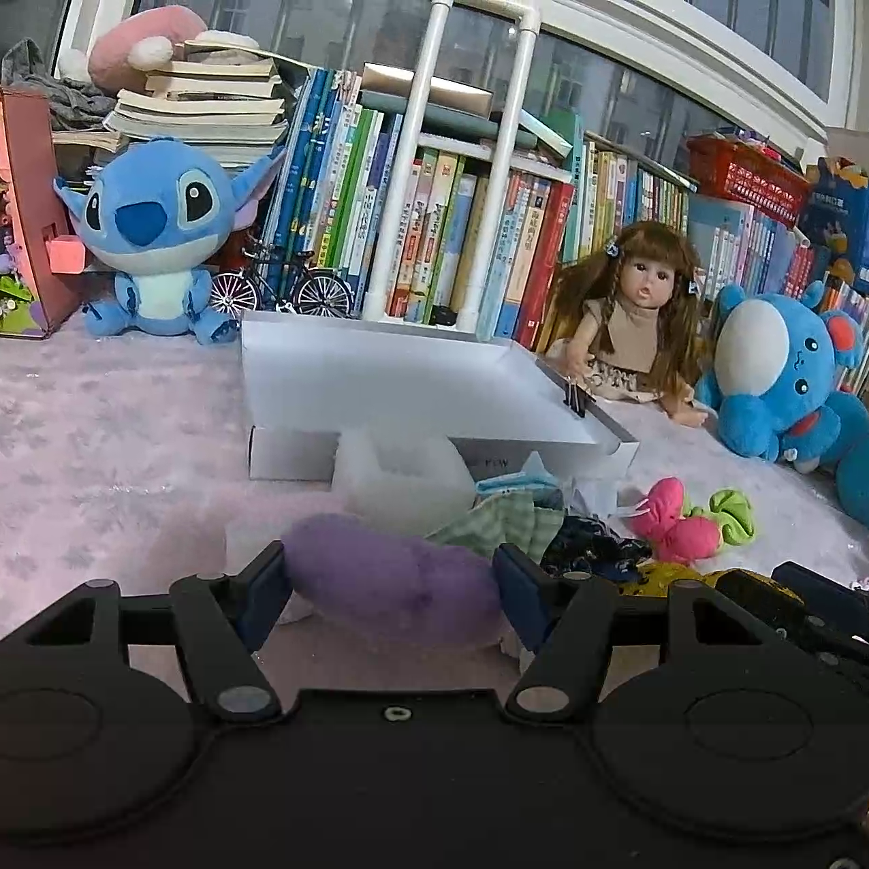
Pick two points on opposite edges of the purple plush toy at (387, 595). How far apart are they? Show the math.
Real span ≈ 2.9 cm
Edges: (376, 637), (404, 537)
Span in the image = √((404 − 376)² + (637 − 537)²) = 104 px
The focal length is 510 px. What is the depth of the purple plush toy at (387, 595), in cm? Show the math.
Depth = focal length × real span ÷ span in the image = 510 × 2.9 ÷ 104 = 14.2 cm
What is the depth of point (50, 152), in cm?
36.9
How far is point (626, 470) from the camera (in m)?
0.38
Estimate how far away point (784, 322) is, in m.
0.50
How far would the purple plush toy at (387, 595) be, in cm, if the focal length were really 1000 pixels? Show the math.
Depth = focal length × real span ÷ span in the image = 1000 × 2.9 ÷ 104 = 27.9 cm
